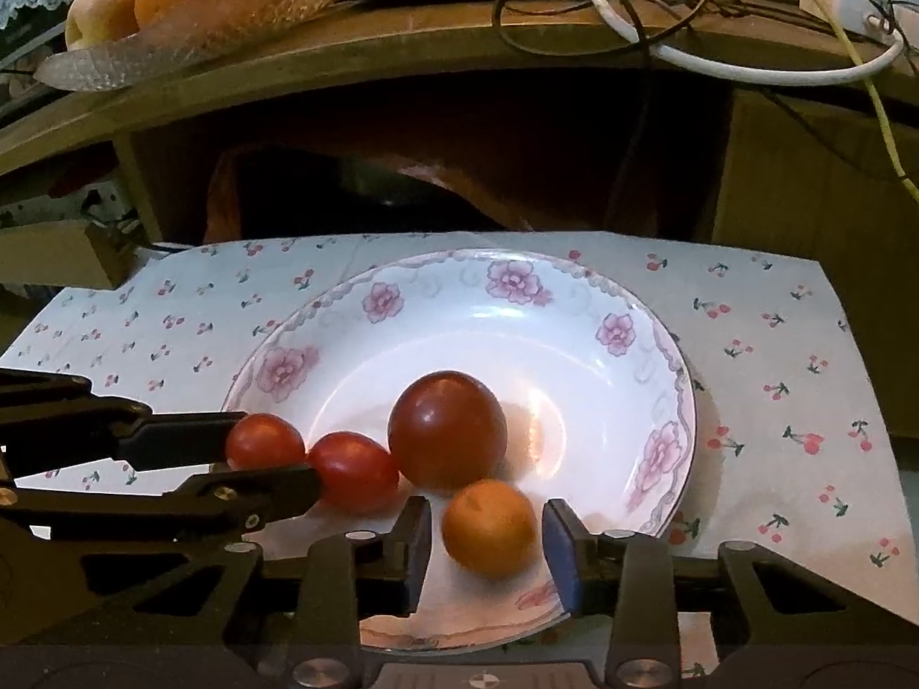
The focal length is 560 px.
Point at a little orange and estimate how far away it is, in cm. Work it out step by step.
Pixel: (489, 527)
Edges: (452, 496), (532, 564)
Size in pixels = √((532 − 452)² + (564 − 496)²) = 105 px
Actual size ≈ 3.4 cm
Depth = focal length × actual size / size in pixels = 560 × 3.4 / 105 = 18.1 cm
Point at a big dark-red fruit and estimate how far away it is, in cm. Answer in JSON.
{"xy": [448, 430], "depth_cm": 18.1}
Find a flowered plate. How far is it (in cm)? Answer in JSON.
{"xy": [662, 367], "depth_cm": 20.0}
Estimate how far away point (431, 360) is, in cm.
24.9
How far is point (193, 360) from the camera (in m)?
0.282
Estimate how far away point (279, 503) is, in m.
0.157
